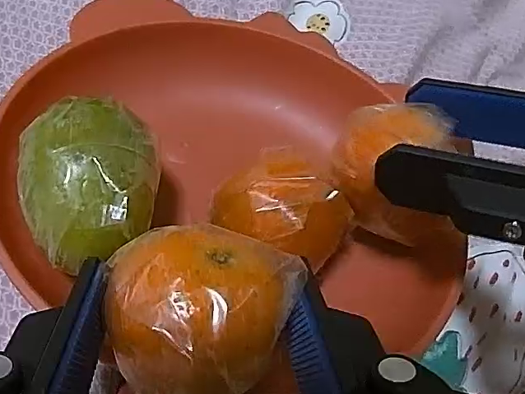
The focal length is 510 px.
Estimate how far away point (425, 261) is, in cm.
14.3
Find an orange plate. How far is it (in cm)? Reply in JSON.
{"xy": [241, 86], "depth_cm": 18.9}
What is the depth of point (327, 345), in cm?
8.4
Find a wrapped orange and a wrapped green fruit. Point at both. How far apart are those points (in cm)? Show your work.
Wrapped orange: at (279, 202), depth ≈ 13.2 cm
Wrapped green fruit: at (87, 182), depth ≈ 12.8 cm
Gap across the image ≈ 5.0 cm
Depth gap = 13.2 − 12.8 = 0.4 cm
Total distance = √(gap across the image² + depth gap²) = √(5.0² + 0.4²) = 5.0 cm
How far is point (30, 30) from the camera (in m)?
0.19
